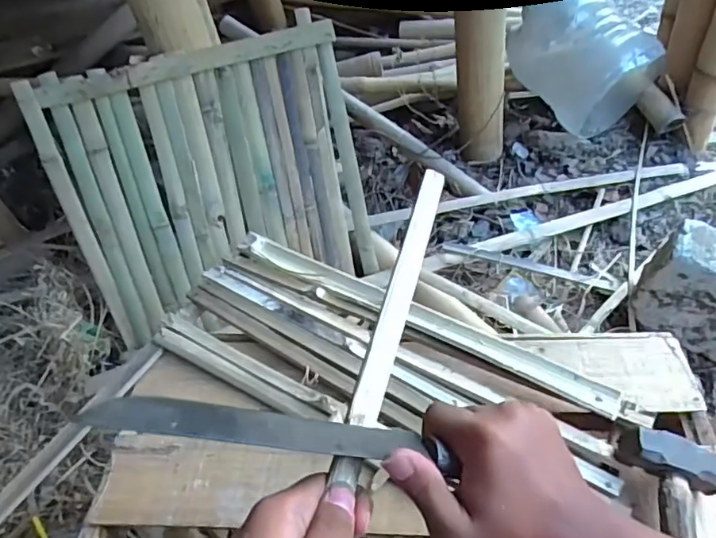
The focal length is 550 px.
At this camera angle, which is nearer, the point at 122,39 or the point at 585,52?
the point at 585,52

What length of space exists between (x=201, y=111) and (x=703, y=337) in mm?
891

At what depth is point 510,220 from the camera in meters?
1.137

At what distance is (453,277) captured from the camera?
3.587ft

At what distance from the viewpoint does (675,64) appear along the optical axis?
118.3 cm

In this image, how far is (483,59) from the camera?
1.110m

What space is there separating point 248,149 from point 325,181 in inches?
5.56

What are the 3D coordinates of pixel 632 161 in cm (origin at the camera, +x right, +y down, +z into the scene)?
(61.1, -23.9, 122.0)

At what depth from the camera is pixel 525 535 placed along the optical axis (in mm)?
296

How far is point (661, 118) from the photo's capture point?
120.9 centimetres

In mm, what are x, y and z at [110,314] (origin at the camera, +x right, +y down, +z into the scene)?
(-436, 80, 979)

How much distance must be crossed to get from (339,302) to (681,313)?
58.0 centimetres

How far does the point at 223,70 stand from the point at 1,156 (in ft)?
2.615

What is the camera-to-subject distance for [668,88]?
1192 mm

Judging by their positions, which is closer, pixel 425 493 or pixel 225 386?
pixel 425 493

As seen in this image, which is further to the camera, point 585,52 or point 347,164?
point 585,52

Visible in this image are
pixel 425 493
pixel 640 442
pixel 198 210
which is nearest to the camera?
pixel 425 493

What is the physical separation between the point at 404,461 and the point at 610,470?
11.58 inches

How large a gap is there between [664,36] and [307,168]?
0.876 m

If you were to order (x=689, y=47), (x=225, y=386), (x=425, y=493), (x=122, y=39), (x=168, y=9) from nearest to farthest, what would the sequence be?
(x=425, y=493)
(x=225, y=386)
(x=168, y=9)
(x=689, y=47)
(x=122, y=39)

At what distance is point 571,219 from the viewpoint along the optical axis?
111.2 cm

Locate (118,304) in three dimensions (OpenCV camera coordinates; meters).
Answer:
(-0.415, 0.062, 0.965)

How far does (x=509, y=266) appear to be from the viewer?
108.4 centimetres
